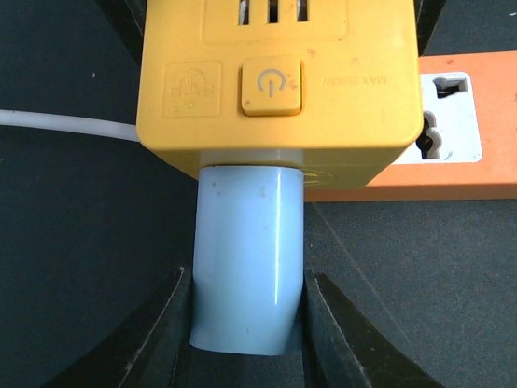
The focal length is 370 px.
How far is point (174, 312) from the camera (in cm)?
7.7
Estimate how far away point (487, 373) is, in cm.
13.3
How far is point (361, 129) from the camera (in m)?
0.073
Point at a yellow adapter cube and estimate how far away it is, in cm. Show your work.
Position in the image: (280, 61)
Edges: (143, 64), (417, 64)
Span in the image = 417 - 143 = 274 px
Real span ≈ 5.8 cm
Distance = focal length · real span / span in the image = 370 · 5.8 / 274 = 7.8 cm
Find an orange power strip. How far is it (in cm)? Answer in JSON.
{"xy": [507, 79], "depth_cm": 12.8}
